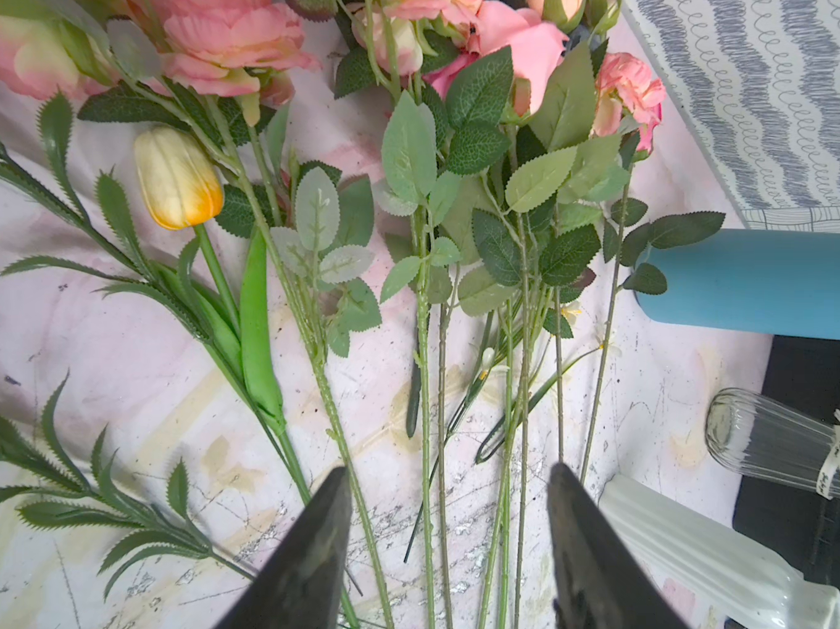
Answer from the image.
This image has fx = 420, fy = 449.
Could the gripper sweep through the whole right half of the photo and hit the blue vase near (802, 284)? Yes.
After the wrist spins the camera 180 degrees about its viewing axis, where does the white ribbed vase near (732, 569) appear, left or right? Left.
